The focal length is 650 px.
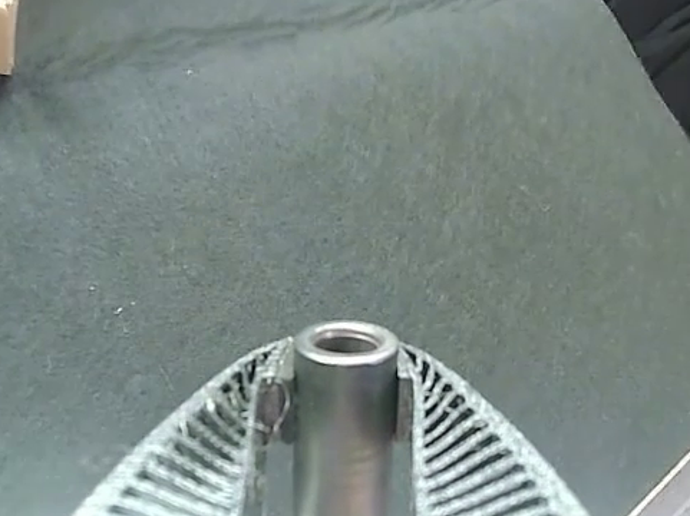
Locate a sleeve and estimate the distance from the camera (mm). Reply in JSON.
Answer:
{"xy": [340, 452], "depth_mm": 124}

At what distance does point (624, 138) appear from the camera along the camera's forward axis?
46.5 centimetres

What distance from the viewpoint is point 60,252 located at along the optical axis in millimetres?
262

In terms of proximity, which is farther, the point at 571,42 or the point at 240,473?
the point at 571,42

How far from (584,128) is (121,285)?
33.0 cm

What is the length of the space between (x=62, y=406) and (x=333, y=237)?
141 mm

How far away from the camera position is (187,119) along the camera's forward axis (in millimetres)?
310

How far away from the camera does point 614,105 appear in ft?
1.559

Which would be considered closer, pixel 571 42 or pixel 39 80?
pixel 39 80

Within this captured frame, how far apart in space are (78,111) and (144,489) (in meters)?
0.236

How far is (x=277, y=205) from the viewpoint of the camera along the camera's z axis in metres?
0.314

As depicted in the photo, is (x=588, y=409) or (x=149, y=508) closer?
(x=149, y=508)

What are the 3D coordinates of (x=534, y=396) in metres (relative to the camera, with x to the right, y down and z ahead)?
(0.098, 0.072, 0.337)

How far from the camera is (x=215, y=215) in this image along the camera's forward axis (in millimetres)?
298

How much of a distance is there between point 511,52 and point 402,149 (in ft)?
0.459

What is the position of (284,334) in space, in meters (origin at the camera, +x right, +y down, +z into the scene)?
(-0.027, 0.034, 0.290)

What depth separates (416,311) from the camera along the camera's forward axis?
0.325m

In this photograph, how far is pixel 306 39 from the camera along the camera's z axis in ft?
1.197
